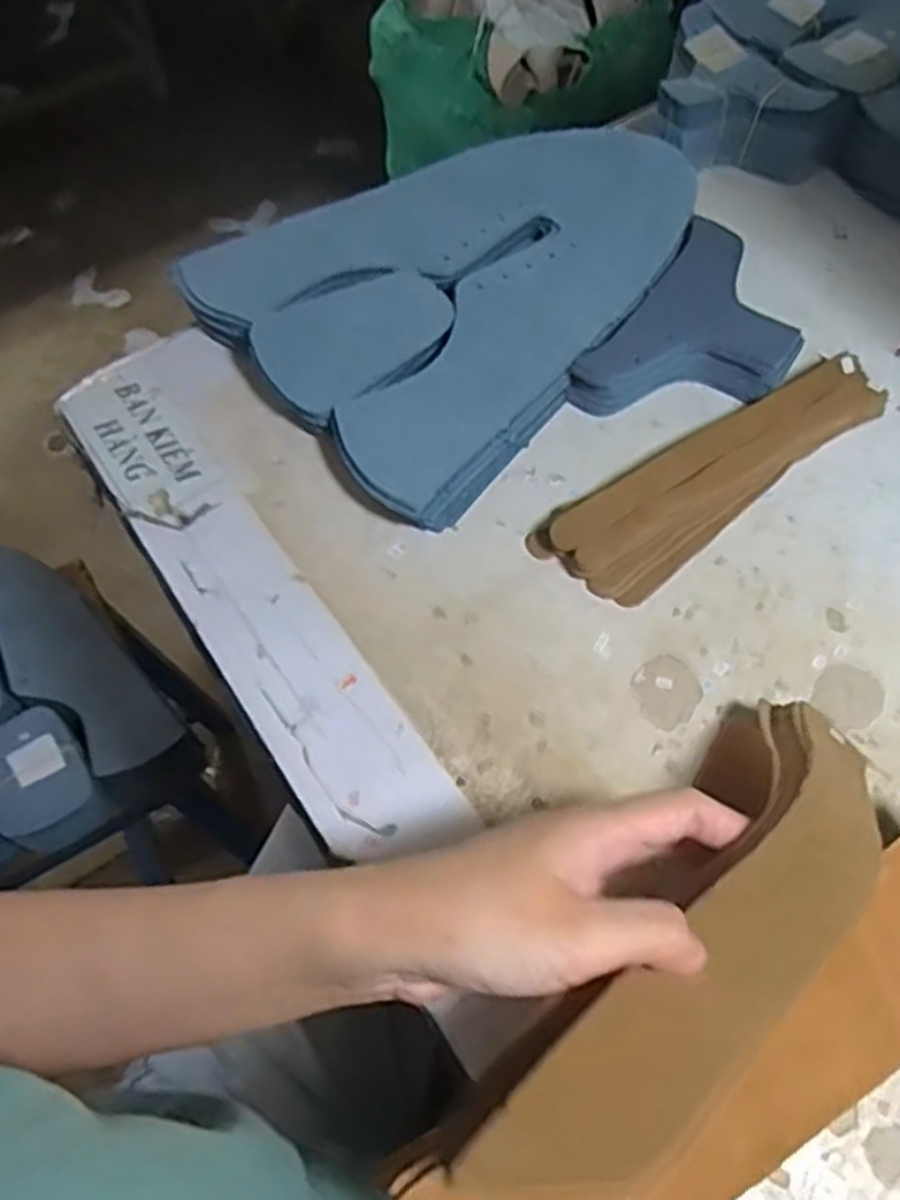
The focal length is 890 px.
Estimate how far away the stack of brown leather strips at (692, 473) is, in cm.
44.7
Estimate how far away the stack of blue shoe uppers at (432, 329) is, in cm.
51.6
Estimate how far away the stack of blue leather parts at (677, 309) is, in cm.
49.1
